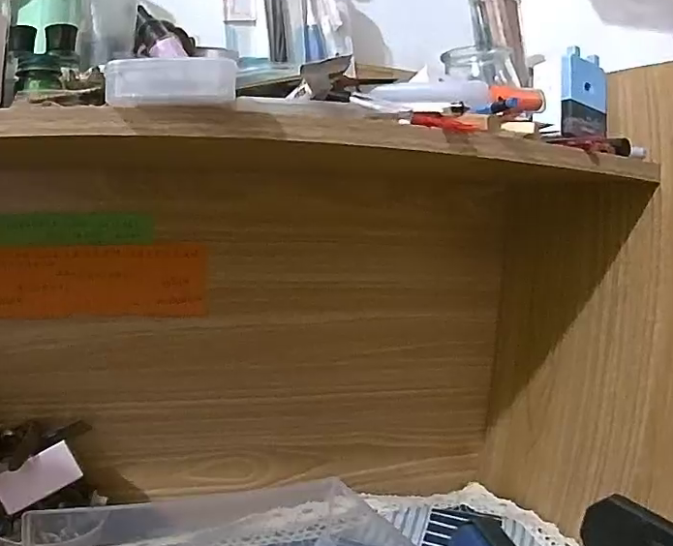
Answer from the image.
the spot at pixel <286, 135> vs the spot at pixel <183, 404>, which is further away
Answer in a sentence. That's the spot at pixel <183, 404>.
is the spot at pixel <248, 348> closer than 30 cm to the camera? Nope
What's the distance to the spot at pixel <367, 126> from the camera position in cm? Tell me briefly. 32.0 cm.
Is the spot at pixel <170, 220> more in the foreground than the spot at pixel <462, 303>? Yep
